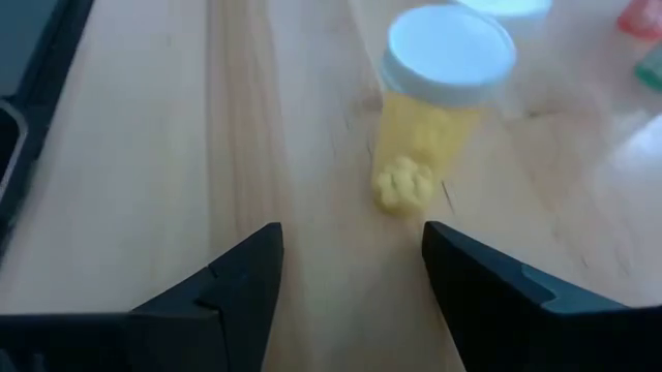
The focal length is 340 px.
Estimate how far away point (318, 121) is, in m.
0.128
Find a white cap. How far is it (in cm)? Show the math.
Position in the image: (449, 56)
Edges: (388, 43), (511, 68)
Span in pixels = √((511 - 388)² + (68 - 43)²) = 126 px
Real span ≈ 3.1 cm
Depth = focal length × real span / span in pixels = 340 × 3.1 / 126 = 8.4 cm
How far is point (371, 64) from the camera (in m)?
0.140
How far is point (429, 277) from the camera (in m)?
0.103
